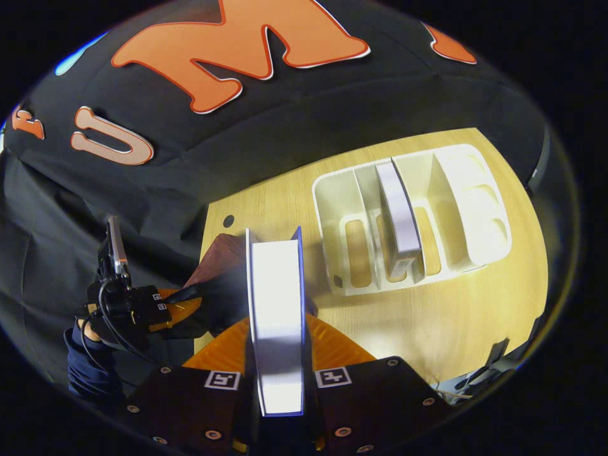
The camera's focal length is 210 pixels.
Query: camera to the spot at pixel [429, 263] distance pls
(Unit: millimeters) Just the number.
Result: 396
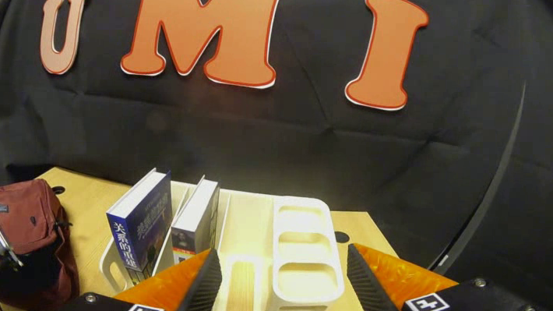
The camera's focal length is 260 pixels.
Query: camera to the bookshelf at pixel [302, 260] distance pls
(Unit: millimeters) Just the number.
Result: 325
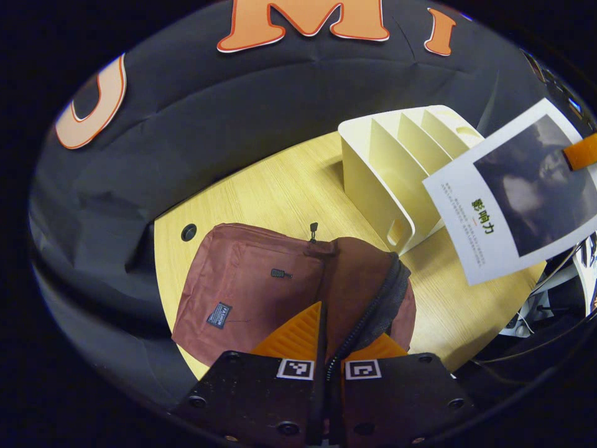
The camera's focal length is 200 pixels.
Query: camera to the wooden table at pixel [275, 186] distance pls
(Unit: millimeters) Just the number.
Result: 497
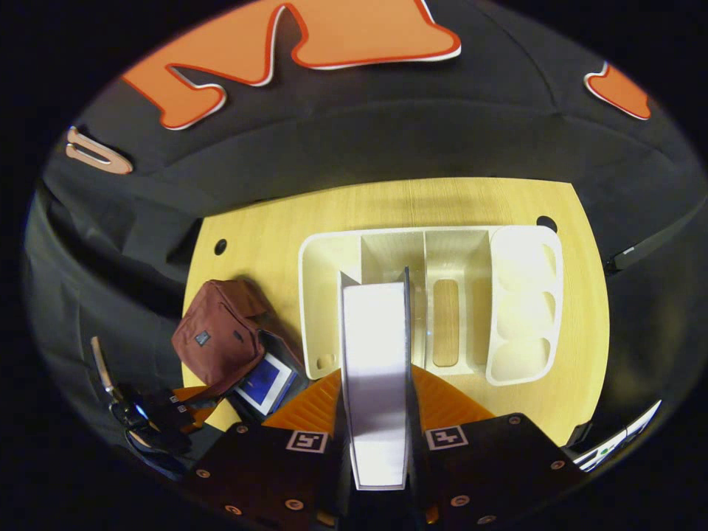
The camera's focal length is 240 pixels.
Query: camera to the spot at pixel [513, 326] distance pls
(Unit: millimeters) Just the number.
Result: 235
